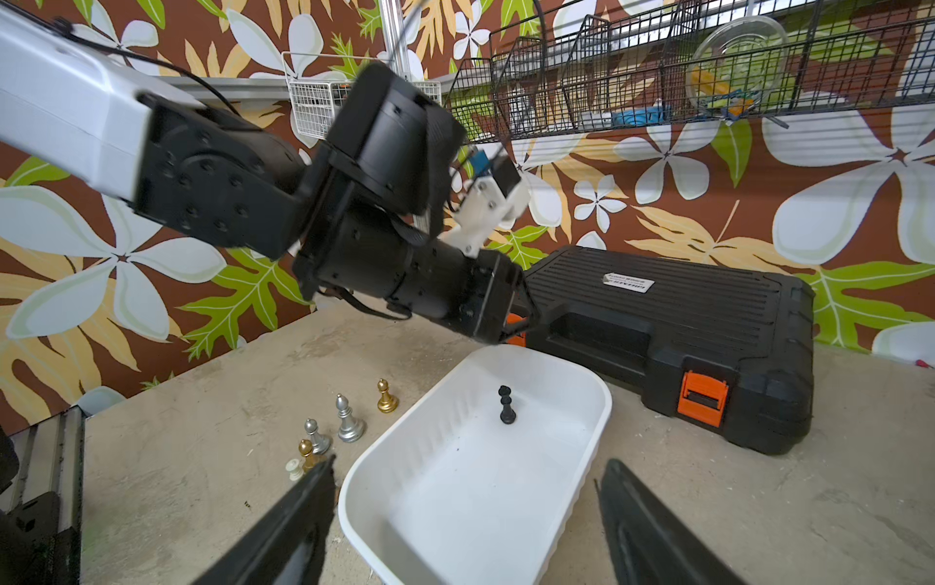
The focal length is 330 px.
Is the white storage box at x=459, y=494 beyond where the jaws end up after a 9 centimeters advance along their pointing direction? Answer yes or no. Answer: Yes.
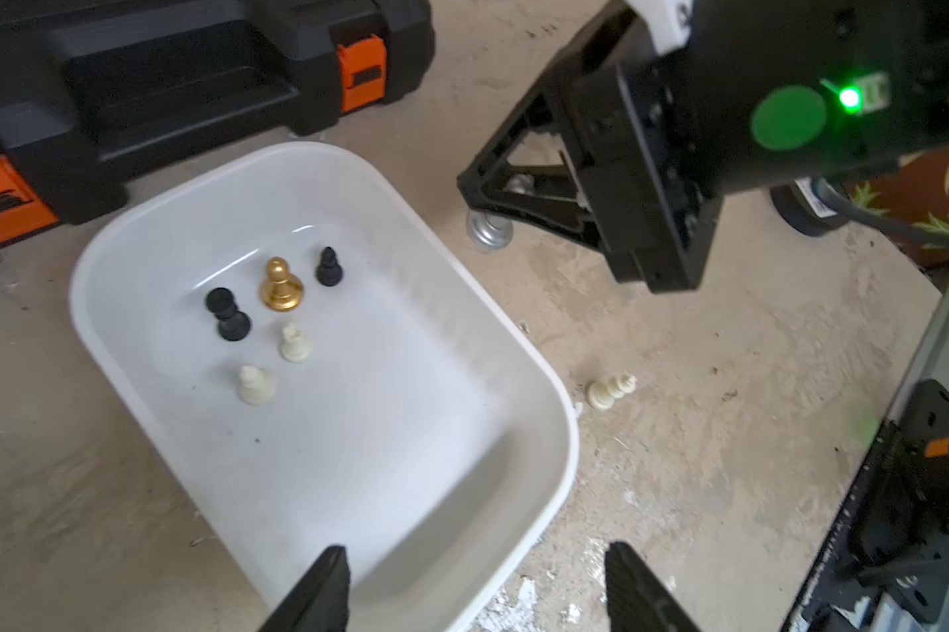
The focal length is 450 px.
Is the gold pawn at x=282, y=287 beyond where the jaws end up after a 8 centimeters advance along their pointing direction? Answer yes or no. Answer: Yes.
